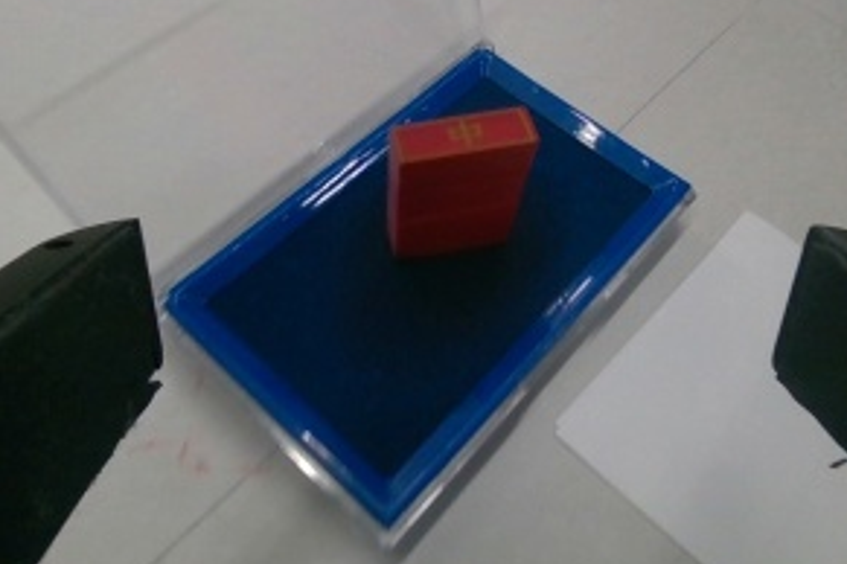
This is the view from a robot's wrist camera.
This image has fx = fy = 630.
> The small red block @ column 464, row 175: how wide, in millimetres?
Roughly 36 mm.
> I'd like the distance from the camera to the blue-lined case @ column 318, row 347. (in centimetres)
About 16.1 cm.
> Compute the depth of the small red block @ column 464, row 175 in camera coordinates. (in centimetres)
About 15.3 cm from the camera.
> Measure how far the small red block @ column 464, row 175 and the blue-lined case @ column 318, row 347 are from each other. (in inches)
Roughly 2.2 in.
